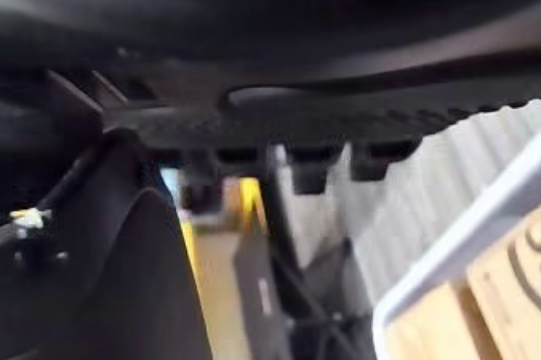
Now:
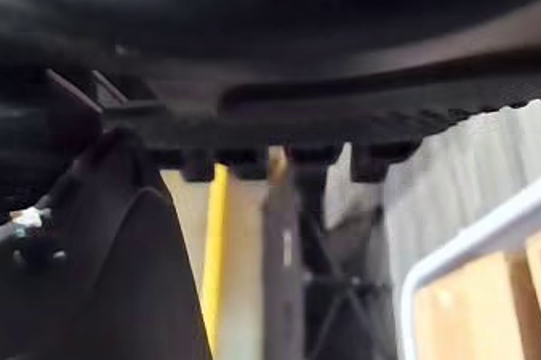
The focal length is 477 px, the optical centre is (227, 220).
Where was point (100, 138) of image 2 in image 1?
on the gripper
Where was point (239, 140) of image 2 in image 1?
on the gripper
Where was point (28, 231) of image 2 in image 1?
on the gripper
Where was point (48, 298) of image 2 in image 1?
on the gripper
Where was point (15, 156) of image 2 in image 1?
on the gripper
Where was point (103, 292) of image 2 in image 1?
on the gripper
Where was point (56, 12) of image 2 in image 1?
on the gripper
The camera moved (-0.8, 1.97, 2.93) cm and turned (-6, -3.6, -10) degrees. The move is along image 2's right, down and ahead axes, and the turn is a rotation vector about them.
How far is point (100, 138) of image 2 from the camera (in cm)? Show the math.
Same point in image 1: it moves with the camera, so can't triangulate
Estimated depth ≈ 6.5 cm
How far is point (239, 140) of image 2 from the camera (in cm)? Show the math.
Same point in image 1: it moves with the camera, so can't triangulate
Estimated depth ≈ 8.1 cm
